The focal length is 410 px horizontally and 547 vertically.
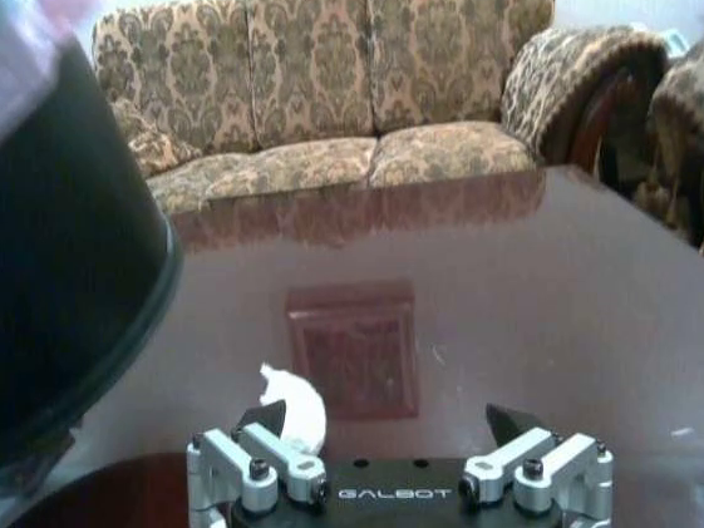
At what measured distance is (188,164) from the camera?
175.4 centimetres

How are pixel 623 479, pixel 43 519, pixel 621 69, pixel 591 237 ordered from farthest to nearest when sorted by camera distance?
pixel 621 69
pixel 591 237
pixel 43 519
pixel 623 479

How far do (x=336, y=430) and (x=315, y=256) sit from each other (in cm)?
33.8

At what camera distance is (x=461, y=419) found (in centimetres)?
35.0

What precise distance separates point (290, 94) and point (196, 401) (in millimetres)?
1558

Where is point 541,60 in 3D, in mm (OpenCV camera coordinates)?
(640, -515, 1371)

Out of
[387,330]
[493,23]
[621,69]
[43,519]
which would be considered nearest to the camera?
[43,519]

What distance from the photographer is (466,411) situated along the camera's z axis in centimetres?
35.6

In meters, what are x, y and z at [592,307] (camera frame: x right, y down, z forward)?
(0.270, 0.037, 0.449)

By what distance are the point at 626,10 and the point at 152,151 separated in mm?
2172

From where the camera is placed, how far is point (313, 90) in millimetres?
1806

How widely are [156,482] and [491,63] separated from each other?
66.62 inches

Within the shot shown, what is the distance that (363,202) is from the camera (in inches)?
33.91

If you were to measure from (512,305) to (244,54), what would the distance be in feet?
5.578

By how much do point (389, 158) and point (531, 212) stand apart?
2.376 ft

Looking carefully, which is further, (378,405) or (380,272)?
(380,272)

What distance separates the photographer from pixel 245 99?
1.871 meters

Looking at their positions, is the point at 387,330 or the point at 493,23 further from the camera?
the point at 493,23

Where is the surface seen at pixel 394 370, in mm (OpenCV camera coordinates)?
(44, 82, 415)

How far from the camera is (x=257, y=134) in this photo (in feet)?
6.153

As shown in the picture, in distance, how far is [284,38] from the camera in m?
1.801

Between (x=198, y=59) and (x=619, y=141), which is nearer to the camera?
(x=619, y=141)

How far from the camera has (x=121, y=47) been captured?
189.6 centimetres
